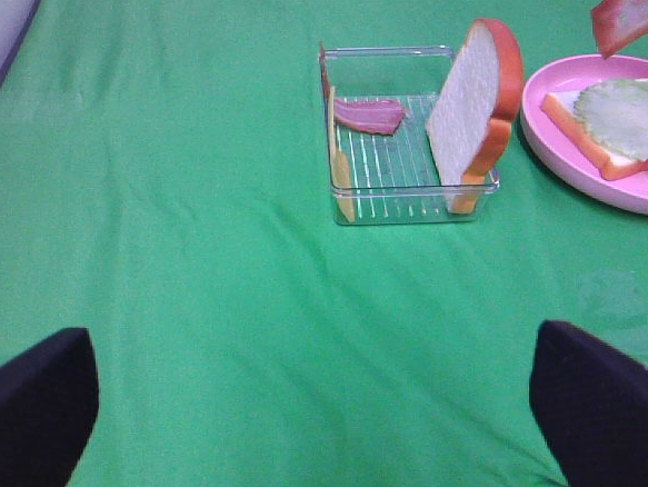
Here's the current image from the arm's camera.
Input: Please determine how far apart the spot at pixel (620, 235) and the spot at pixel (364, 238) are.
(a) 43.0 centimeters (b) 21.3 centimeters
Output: b
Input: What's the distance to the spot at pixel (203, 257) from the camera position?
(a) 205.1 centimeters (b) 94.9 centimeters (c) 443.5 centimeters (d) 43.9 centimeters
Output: d
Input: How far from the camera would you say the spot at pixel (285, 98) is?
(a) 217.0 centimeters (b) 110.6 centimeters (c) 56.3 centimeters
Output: c
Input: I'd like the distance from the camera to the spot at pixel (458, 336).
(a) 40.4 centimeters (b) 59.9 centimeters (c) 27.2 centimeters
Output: a
